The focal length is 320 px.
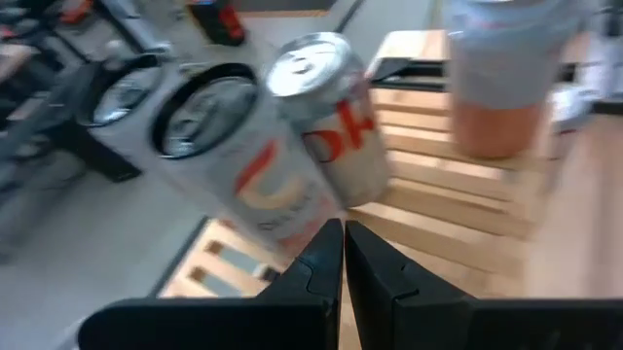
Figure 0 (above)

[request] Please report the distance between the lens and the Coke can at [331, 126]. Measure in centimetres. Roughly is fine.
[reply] Somewhere near 18 cm.
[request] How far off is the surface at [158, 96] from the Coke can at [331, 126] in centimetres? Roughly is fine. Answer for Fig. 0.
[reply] I'd say 9 cm.
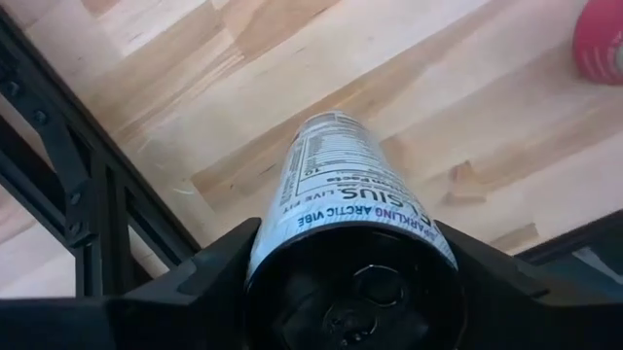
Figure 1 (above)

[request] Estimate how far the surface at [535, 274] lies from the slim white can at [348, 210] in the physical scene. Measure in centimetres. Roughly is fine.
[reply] Just about 4 cm.
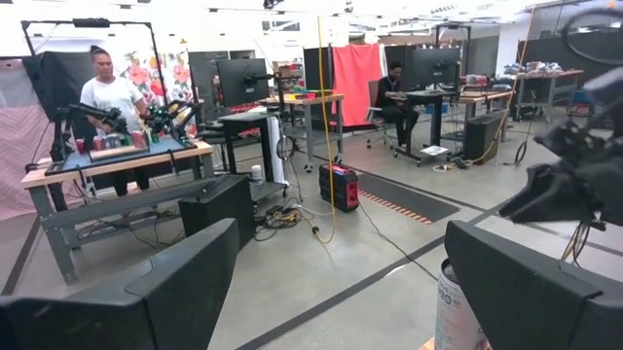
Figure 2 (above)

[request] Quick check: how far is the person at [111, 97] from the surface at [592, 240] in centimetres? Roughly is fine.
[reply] It comes to 389 cm.
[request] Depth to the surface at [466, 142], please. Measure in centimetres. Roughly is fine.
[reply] Estimated at 420 cm.
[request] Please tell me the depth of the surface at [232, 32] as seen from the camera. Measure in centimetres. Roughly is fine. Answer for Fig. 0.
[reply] Roughly 260 cm from the viewpoint.
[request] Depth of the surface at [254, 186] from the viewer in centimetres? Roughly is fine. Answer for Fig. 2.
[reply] About 352 cm.
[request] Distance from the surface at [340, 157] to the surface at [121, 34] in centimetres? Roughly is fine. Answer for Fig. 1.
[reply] Straight line: 18 cm.
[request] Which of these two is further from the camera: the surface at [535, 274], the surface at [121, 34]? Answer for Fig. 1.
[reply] Probably the surface at [121, 34].
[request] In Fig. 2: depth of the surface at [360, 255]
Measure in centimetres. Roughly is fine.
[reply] The camera is 243 cm from the surface at [360, 255].
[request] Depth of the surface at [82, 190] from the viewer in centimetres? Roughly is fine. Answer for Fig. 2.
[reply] I'd say 235 cm.
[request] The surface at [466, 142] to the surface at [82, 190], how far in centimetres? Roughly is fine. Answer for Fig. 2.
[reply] They're about 425 cm apart.
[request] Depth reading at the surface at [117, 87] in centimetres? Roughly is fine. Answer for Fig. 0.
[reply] Roughly 18 cm.
